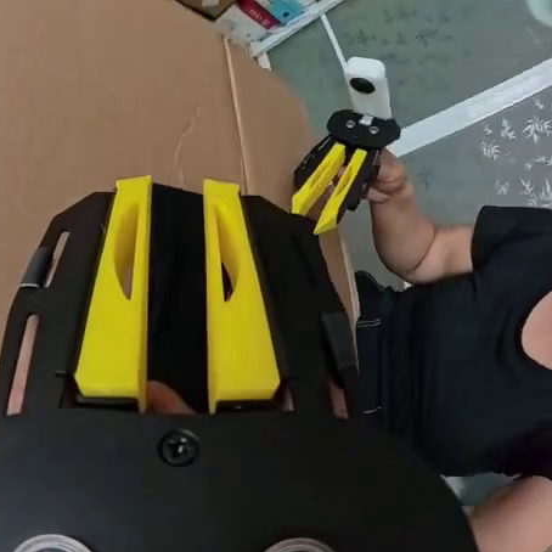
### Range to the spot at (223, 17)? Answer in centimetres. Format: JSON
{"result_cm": 187.9}

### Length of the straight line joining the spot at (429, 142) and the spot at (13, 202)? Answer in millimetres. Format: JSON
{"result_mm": 1874}

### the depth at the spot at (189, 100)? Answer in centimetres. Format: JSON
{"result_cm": 36.3}

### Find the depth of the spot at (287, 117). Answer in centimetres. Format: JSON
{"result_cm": 58.2}

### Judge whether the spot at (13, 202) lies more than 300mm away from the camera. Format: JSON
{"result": false}

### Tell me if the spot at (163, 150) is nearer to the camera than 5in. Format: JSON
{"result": false}

